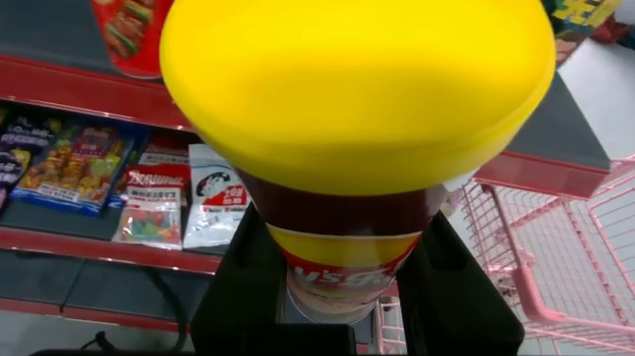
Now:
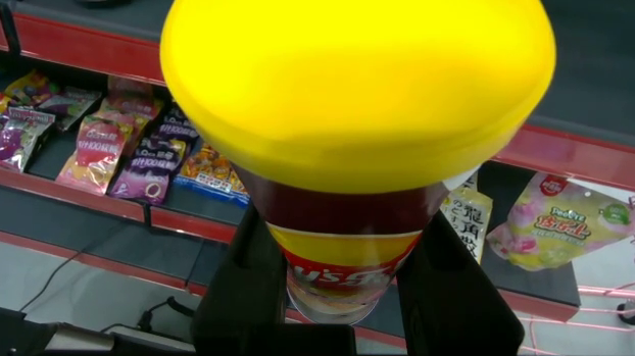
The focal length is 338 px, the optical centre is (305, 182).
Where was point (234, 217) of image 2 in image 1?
[85, 229]
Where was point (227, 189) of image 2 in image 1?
[74, 198]
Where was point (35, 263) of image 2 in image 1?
out of view
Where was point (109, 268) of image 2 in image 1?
out of view
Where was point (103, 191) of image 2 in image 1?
out of view
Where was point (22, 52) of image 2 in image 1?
out of view
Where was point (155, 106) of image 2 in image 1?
out of view
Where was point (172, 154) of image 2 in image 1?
[13, 165]
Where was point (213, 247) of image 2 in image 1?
[96, 265]
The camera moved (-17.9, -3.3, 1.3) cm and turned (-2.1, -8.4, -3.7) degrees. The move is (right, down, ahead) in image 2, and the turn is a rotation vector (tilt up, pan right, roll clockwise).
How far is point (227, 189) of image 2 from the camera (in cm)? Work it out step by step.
Match in image 1: (74, 198)
Lens distortion: small
With the camera's turn undone = (74, 198) rotated by (2.1, 8.4, 3.7) degrees = (140, 173)
Shift in x = 140 - 227 = -87 px
Pixels from centre = 140 - 305 = -165 px
Depth = (focal length * move right - pixels from centre * move ahead) / shift = (338 * (-17.9) - (-165) * 1.3) / (-87) = (-6050.2 - (-214.5)) / (-87) = -5835.7 / (-87) = 67.1 cm
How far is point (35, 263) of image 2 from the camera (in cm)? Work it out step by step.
Match in image 1: out of view, so can't triangulate
Depth: about 109.4 cm
